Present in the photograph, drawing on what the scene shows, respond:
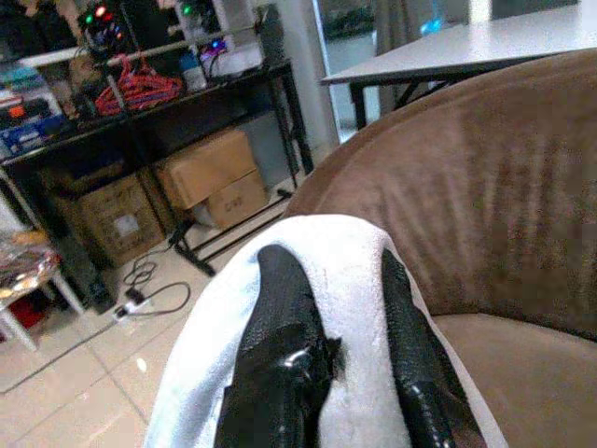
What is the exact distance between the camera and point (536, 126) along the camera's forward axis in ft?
1.70

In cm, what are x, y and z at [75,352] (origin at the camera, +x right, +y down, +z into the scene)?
(-81.3, 47.3, 137.1)

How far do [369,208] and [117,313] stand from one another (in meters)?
1.21

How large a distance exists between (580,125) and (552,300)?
241 millimetres

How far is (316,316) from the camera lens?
65 mm

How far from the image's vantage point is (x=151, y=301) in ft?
5.04

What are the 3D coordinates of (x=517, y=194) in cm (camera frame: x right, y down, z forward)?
(30.7, -3.8, 53.2)

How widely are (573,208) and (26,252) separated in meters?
1.60

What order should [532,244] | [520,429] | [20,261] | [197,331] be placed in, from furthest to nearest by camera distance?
1. [20,261]
2. [532,244]
3. [520,429]
4. [197,331]

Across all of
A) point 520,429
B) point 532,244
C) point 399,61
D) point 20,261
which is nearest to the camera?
point 520,429

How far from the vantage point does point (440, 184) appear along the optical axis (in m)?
0.57

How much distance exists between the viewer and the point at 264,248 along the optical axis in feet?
0.29

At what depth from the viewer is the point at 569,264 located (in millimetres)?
509

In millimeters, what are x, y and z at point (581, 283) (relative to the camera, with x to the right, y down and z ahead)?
(377, 82, 504)

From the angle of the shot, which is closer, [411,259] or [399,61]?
[411,259]

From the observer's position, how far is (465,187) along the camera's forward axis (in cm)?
56.5

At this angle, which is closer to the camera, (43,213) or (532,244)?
(532,244)

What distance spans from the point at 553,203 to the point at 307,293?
55.7 centimetres

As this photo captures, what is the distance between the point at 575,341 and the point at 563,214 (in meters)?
0.18

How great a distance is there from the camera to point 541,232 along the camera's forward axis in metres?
0.52

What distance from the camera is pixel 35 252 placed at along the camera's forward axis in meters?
1.38

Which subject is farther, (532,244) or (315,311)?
(532,244)

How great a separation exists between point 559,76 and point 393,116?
9.15 inches
